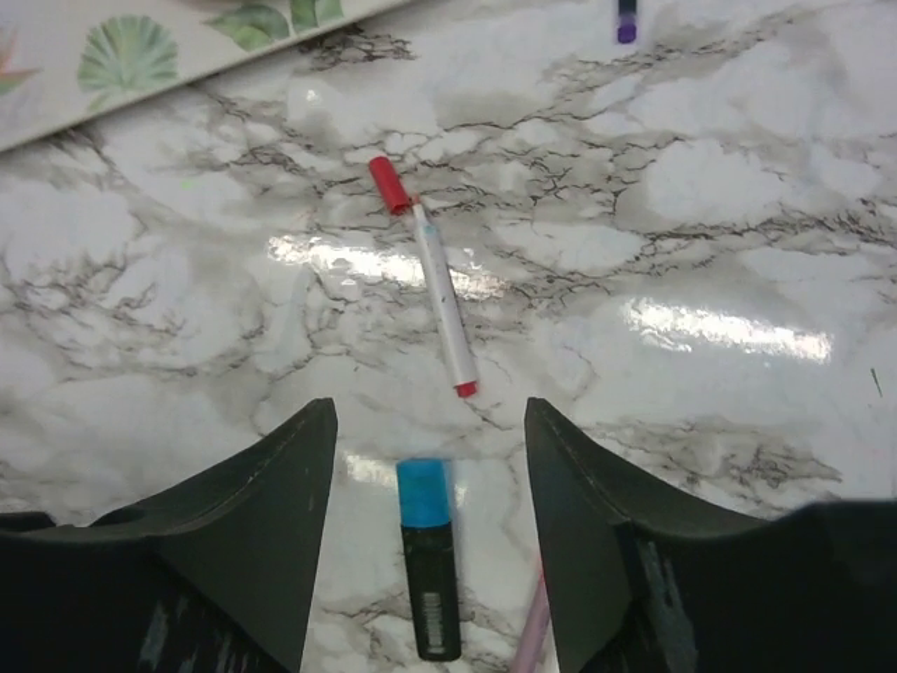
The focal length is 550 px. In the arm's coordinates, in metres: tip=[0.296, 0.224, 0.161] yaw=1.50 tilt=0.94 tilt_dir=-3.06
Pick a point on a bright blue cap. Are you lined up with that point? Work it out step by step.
Bright blue cap: at (422, 476)
Where the gripper would land if lowered straight down: (497, 391)
Error right in the picture: about -0.039 m
Error up in the picture: about -0.043 m
Picture right, in the arm's axes = (cos(yaw), sin(yaw)) = (cos(1.50), sin(1.50)) = (0.071, 0.997)
Picture up, in the arm's axes = (-sin(yaw), cos(yaw)) = (-0.997, 0.071)
Move = error right * picture right + error up * picture up = -0.039 * (0.071, 0.997) + (-0.043) * (-0.997, 0.071) = (0.040, -0.042) m
Goal = tip + move = (0.296, 0.224) + (0.040, -0.042) = (0.336, 0.182) m
Length of the move = sqrt(0.040^2 + (-0.042)^2) = 0.058 m
Lined up (within 0.02 m)? 0.058 >= 0.02, so no
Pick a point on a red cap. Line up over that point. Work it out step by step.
Red cap: at (390, 188)
Where the gripper would land if lowered straight down: (497, 391)
Error right in the picture: about -0.055 m
Error up in the picture: about 0.110 m
Picture right, in the arm's axes = (cos(yaw), sin(yaw)) = (cos(1.50), sin(1.50)) = (0.071, 0.997)
Picture up, in the arm's axes = (-sin(yaw), cos(yaw)) = (-0.997, 0.071)
Move = error right * picture right + error up * picture up = -0.055 * (0.071, 0.997) + 0.110 * (-0.997, 0.071) = (-0.114, -0.047) m
Goal = tip + move = (0.296, 0.224) + (-0.114, -0.047) = (0.182, 0.177) m
Length of the move = sqrt((-0.114)^2 + (-0.047)^2) = 0.123 m
Lined up already (within 0.02 m)? 0.123 >= 0.02, so no
